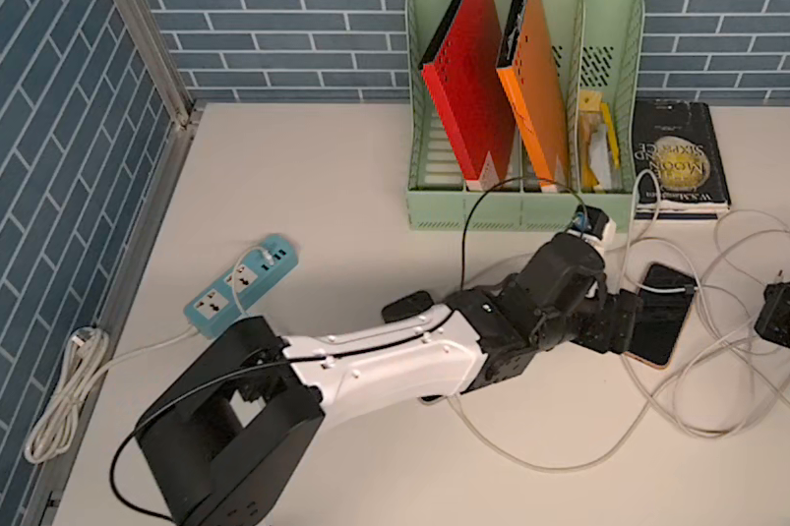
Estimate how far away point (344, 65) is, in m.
1.217
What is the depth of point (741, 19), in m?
1.136
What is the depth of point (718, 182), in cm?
110.1
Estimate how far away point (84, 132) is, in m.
0.983
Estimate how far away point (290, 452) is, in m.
0.455
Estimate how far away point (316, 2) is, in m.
1.116
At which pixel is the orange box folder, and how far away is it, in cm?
(528, 72), 89.3 cm
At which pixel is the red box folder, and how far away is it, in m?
(465, 76), 0.860 m
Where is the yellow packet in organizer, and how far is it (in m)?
(598, 146), 1.118 m
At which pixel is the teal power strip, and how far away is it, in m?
(213, 308), 0.955 m
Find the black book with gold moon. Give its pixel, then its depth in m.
(674, 142), 1.151 m
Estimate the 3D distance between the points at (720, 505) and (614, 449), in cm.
29.3
